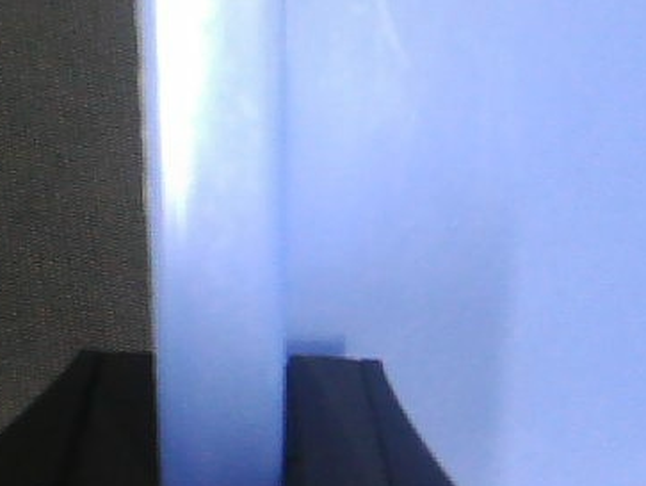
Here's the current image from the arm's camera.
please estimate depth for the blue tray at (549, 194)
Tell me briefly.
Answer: Somewhere near 0.145 metres.
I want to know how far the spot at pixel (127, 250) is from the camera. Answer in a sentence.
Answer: Its depth is about 0.267 metres.
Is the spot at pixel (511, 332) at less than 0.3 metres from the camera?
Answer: yes
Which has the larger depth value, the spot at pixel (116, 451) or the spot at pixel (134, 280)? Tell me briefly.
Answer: The spot at pixel (134, 280), by depth.
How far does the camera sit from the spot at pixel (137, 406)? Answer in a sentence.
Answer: I'd say 0.092 metres.
